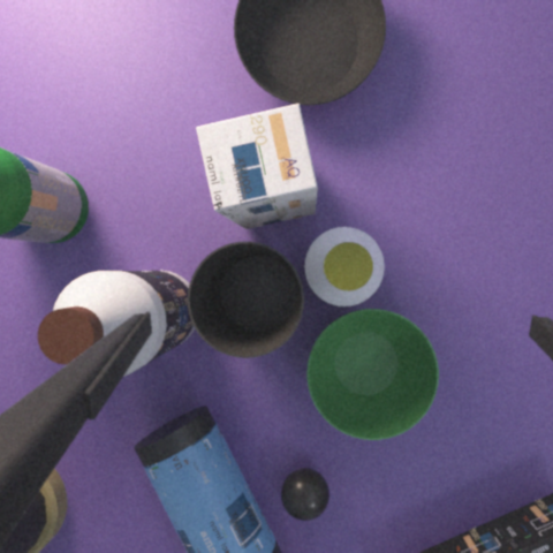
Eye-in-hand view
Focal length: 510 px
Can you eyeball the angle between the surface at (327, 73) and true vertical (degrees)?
90°
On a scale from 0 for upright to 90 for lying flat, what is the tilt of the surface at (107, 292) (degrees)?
32°
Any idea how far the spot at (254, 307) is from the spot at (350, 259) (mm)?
140 mm
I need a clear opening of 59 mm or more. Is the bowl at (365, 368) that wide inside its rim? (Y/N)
Y
